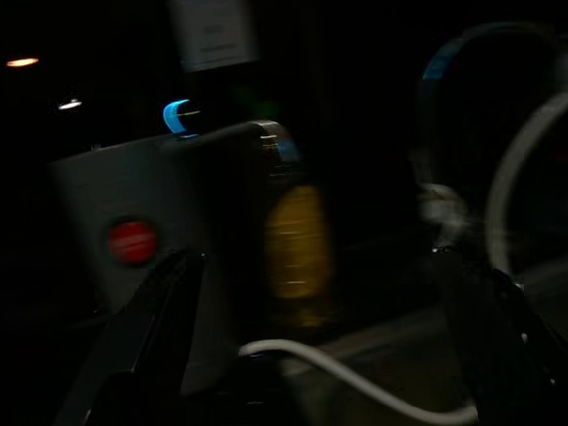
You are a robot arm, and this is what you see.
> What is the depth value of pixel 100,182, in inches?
Pixel 100,182 sits about 12.5 in away.
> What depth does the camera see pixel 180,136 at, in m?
0.338 m, roughly.
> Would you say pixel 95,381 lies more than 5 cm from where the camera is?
yep
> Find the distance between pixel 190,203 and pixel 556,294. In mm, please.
Straight line: 473 mm.
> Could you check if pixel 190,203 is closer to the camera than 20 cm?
nope
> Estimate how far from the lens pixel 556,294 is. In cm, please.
It's roughly 50.0 cm from the lens.
